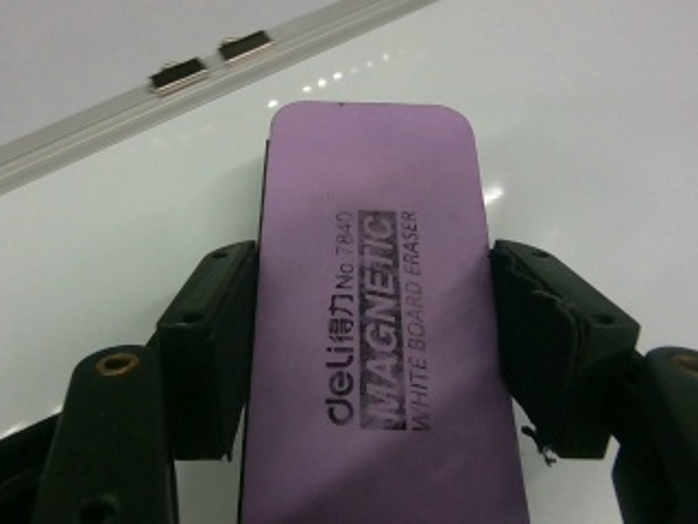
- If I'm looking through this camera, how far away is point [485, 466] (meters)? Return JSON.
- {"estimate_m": 0.078}
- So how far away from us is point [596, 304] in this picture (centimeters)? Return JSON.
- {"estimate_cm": 7.3}
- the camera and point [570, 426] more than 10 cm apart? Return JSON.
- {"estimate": false}
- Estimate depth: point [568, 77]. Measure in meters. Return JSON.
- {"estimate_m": 0.164}
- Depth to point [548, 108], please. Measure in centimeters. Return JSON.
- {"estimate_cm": 15.9}
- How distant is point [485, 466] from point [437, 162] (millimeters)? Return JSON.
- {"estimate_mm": 60}
